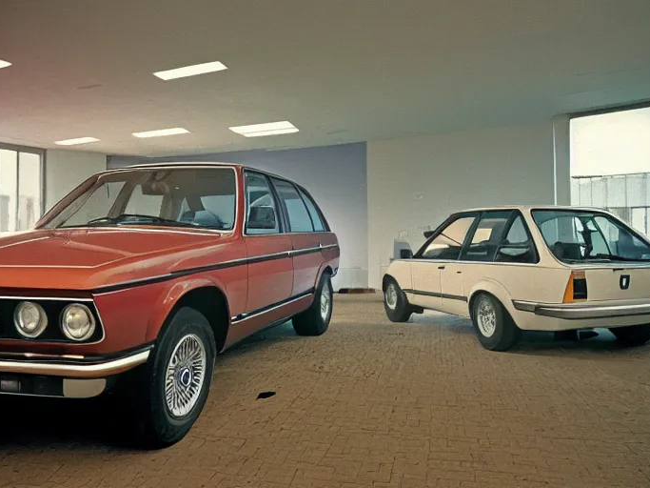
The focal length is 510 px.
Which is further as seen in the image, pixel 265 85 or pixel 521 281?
pixel 265 85

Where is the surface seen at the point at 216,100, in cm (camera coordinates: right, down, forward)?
(-205, -271, 966)

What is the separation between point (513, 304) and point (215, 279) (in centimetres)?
298

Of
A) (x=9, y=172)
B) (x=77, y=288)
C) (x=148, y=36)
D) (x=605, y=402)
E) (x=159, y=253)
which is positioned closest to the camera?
(x=77, y=288)

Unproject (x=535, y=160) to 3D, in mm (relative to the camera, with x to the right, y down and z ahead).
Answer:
(4836, -1915, 11678)

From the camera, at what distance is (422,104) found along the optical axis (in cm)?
1000

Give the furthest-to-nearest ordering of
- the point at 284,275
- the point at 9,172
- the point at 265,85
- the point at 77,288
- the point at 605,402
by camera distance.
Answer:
1. the point at 9,172
2. the point at 265,85
3. the point at 284,275
4. the point at 605,402
5. the point at 77,288

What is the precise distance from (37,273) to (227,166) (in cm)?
211

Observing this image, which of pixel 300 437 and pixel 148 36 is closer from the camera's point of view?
pixel 300 437

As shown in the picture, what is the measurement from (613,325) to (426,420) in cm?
253

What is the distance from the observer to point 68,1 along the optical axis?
17.9 feet

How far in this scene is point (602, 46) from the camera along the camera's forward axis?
7010mm

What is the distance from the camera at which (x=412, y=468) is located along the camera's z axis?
254 centimetres

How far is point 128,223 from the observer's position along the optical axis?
3.67 metres

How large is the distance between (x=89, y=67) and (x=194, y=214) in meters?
5.20

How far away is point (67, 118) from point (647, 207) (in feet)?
40.1

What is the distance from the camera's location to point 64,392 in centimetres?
235

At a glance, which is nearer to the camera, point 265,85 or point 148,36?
point 148,36

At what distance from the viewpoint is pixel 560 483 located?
92.9 inches

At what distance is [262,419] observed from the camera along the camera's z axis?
3.28 metres

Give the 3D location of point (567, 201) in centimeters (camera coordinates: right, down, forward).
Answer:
(536, -94, 1120)

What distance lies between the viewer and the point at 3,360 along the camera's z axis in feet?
7.87

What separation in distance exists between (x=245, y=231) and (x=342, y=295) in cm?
815
